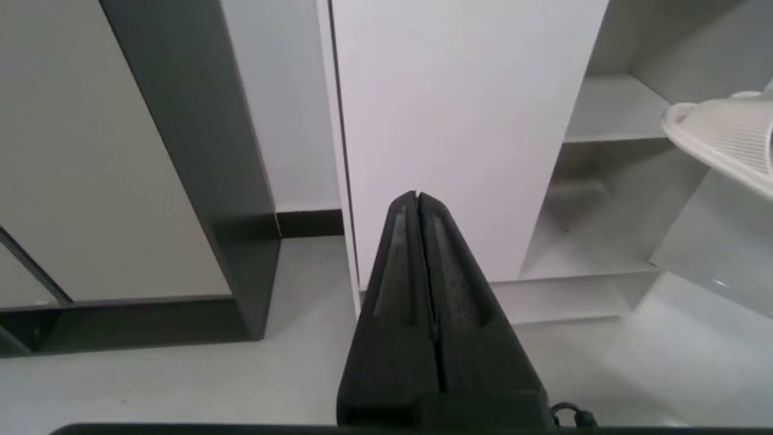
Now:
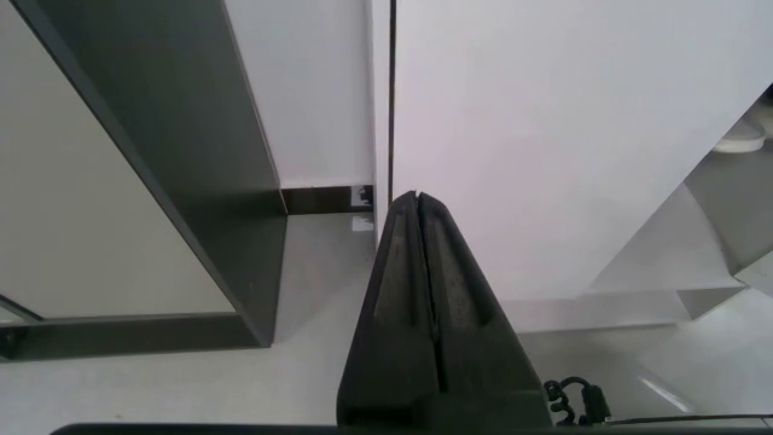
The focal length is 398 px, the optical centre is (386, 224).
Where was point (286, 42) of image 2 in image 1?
[280, 90]
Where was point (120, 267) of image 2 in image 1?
[144, 247]
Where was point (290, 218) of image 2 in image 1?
[283, 240]
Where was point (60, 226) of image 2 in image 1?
[106, 207]
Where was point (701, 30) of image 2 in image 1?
[525, 48]
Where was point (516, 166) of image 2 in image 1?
[433, 149]
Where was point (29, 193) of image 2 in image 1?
[91, 177]
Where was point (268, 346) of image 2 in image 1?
[259, 340]
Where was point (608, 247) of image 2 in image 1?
[524, 223]
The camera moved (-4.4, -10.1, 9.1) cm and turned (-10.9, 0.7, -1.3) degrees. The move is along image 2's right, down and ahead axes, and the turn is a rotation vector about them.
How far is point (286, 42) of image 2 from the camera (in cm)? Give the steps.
Match in image 1: (280, 90)
Lens distortion: small
With the camera's turn undone = (280, 90) rotated by (10.9, -0.7, 1.3) degrees = (269, -5)
Shift in y = -5 - 42 = -47 px
Pixels from centre = -5 - 224 = -229 px
Depth = (focal length * move down - pixels from centre * move ahead) / shift = (398 * (-10.1) - (-229) * 9.1) / (-47) = (-4019.8 - (-2083.9)) / (-47) = -1935.9 / (-47) = 41.2 cm
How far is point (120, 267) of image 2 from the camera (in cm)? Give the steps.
Match in image 1: (144, 247)
Lens distortion: small
With the camera's turn undone = (144, 247) rotated by (10.9, -0.7, 1.3) degrees = (136, 165)
Shift in y = 165 - 267 = -102 px
Pixels from centre = 165 - 224 = -59 px
Depth = (focal length * move down - pixels from centre * move ahead) / shift = (398 * (-10.1) - (-59) * 9.1) / (-102) = (-4019.8 - (-536.9)) / (-102) = -3482.9 / (-102) = 34.1 cm
